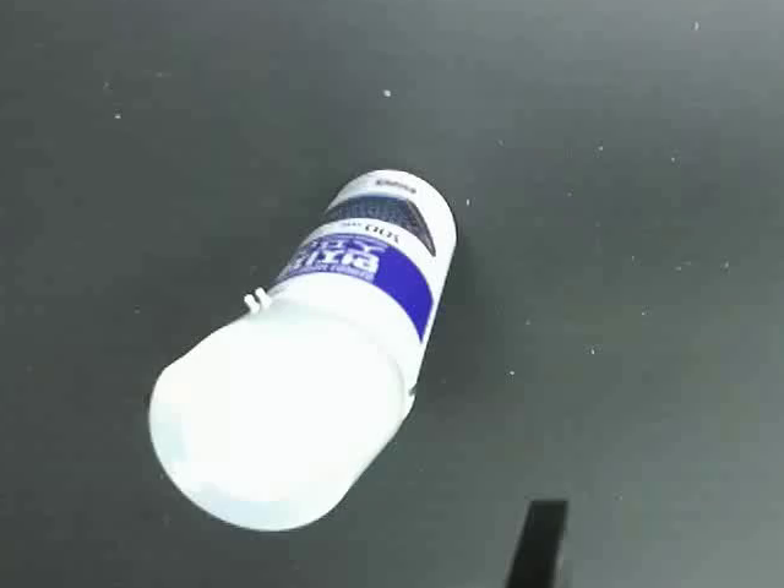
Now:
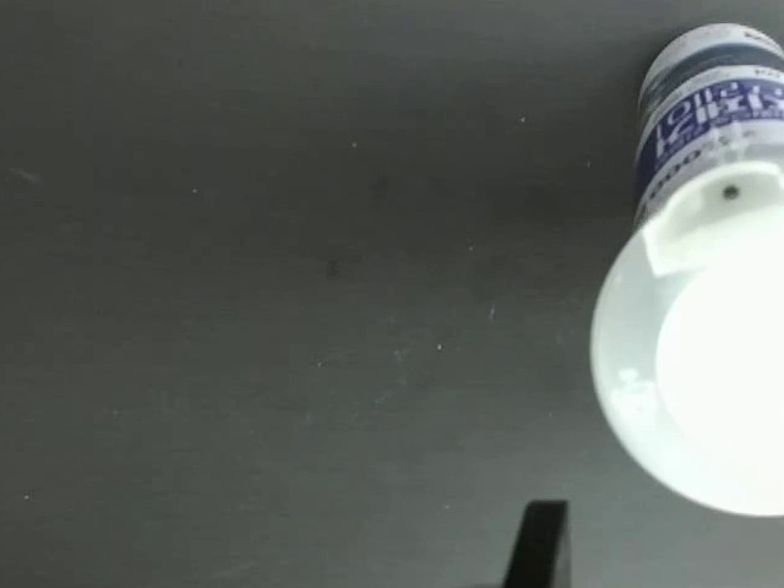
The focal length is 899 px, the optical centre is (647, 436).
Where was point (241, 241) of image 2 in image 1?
[74, 399]
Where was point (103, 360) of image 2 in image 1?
out of view
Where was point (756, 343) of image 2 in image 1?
[238, 432]
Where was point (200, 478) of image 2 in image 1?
[96, 586]
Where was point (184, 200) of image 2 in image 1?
[22, 378]
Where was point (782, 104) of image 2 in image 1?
[332, 255]
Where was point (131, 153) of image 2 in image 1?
out of view
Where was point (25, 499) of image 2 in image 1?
out of view
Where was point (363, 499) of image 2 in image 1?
[229, 575]
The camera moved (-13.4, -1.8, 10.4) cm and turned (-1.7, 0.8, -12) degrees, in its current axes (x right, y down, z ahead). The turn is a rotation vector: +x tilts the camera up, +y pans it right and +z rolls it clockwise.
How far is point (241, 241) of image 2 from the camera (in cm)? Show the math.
Match in image 1: (74, 399)
Lens distortion: small
Corrected for the turn = (74, 399) rotated by (1.7, -0.8, 12) degrees = (77, 251)
Disparity in x = 77 − 241 = -164 px
Pixels from centre = 77 − 647 = -570 px
Depth = (focal length × move right − pixels from centre × move ahead) / disparity = (899 × (-13.4) − (-570) × 10.4) / (-164) = (-12046.6 − (-5928)) / (-164) = -6118.6 / (-164) = 37.3 cm
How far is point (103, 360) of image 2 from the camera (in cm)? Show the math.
Match in image 1: out of view, so can't triangulate
Depth ≈ 40.3 cm
